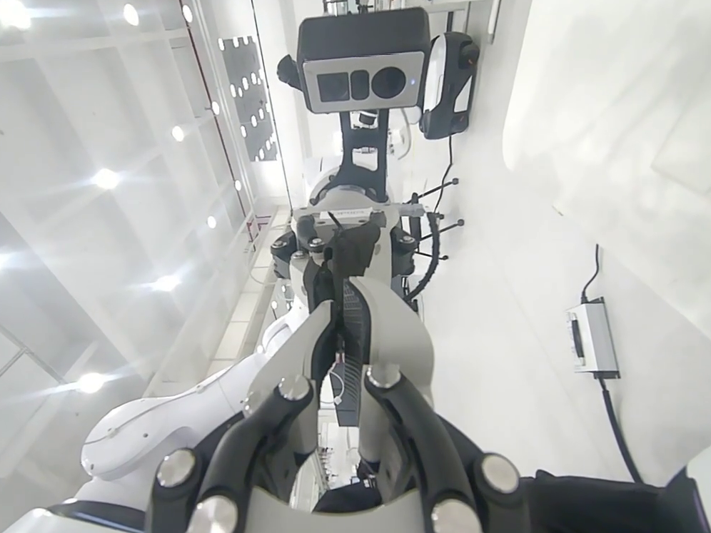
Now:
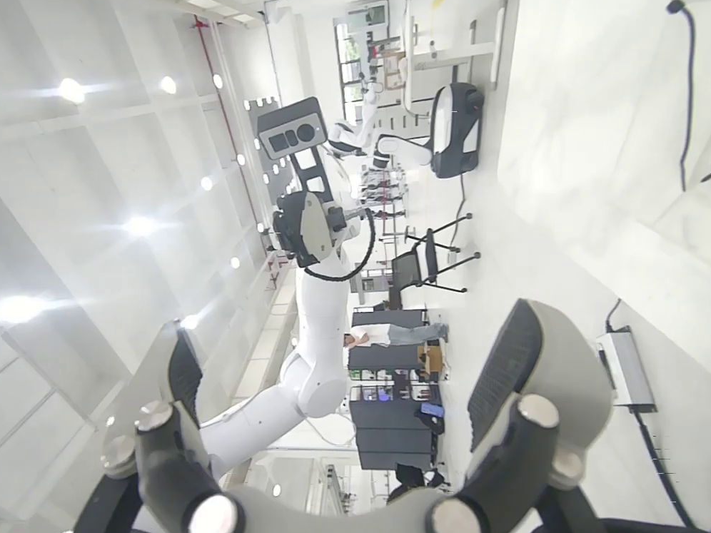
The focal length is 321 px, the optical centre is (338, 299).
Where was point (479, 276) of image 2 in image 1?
[461, 244]
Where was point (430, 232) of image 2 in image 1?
[415, 197]
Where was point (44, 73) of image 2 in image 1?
out of view
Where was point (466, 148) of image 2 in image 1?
[457, 107]
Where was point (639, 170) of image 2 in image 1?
[683, 130]
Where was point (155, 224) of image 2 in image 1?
[122, 177]
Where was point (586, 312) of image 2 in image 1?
[565, 284]
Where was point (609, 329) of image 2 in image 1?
[584, 300]
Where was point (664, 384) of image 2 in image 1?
[629, 352]
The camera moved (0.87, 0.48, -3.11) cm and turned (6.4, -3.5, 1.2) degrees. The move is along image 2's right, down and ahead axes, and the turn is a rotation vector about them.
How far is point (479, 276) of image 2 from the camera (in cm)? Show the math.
Same point in image 1: (461, 244)
Lens distortion: small
Corrected for the turn = (461, 244) rotated by (-6.4, 3.5, -1.2) degrees = (481, 277)
Shift in x = 481 - 479 = 2 px, too small to triangulate
Depth ≈ 275.9 cm
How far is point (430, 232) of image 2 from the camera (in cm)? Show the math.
Same point in image 1: (415, 197)
Lens distortion: small
Corrected for the turn = (415, 197) rotated by (-6.4, 3.5, -1.2) degrees = (432, 232)
Shift in x = 432 - 430 = 2 px, too small to triangulate
Depth ≈ 313.3 cm
